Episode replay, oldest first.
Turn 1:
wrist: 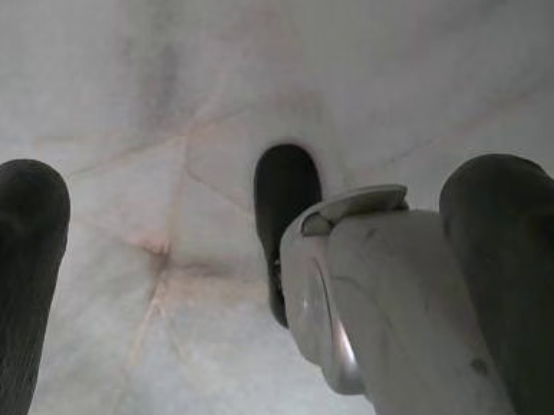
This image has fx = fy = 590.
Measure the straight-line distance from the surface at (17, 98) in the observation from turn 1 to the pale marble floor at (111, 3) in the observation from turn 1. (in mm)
Approximately 139mm.
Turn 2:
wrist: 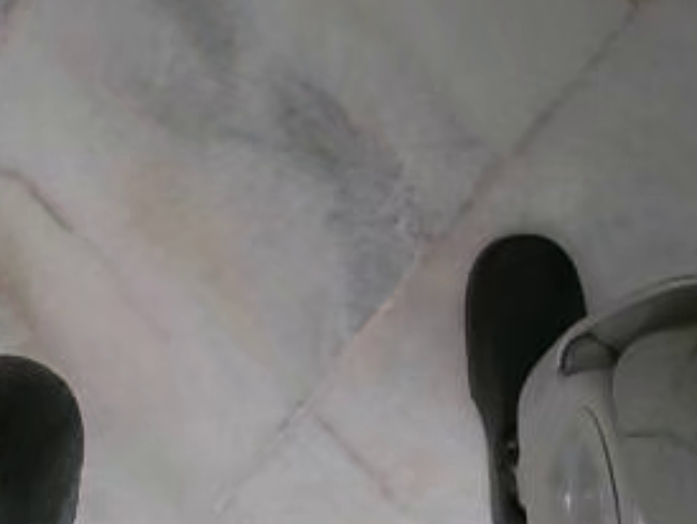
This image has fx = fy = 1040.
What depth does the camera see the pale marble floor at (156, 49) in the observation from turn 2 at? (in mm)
Depth: 593mm.
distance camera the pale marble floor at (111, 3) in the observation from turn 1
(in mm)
Estimated at 565mm.
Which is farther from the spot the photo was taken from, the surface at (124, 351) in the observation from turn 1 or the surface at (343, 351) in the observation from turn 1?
It would be the surface at (124, 351) in the observation from turn 1.
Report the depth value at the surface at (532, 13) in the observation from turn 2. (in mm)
Looks like 580mm.
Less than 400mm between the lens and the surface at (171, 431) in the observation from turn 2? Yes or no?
No
